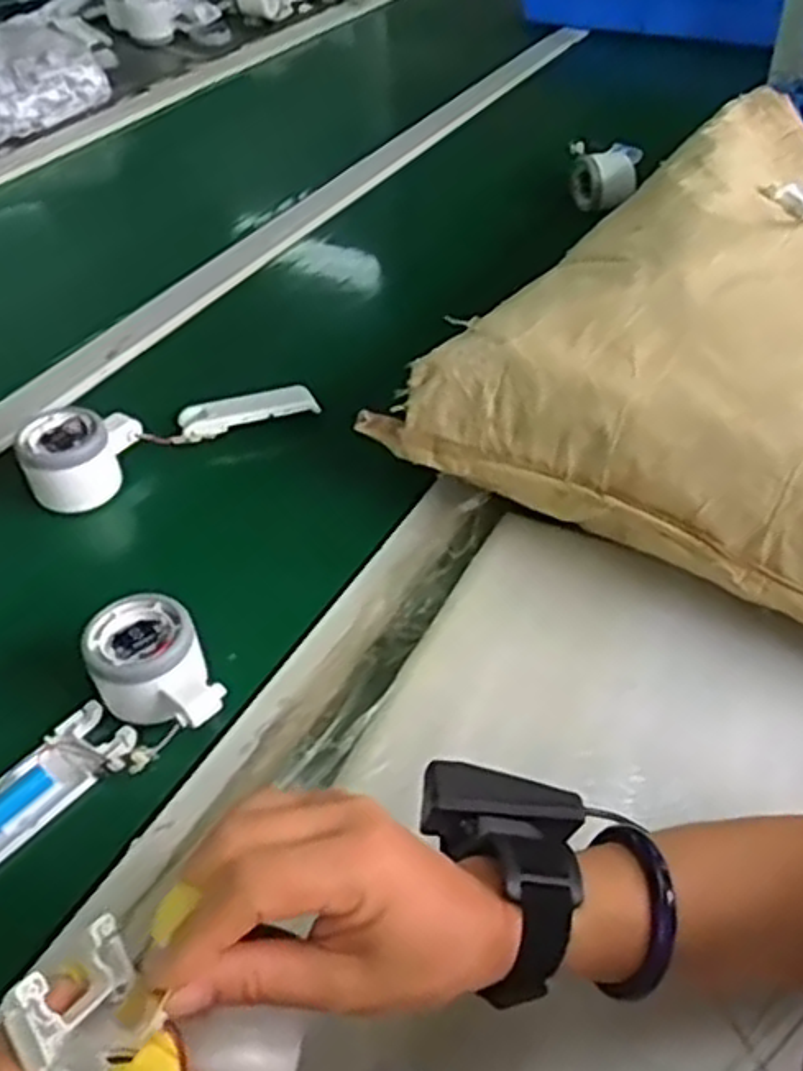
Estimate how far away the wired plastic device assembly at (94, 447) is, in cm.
69.2
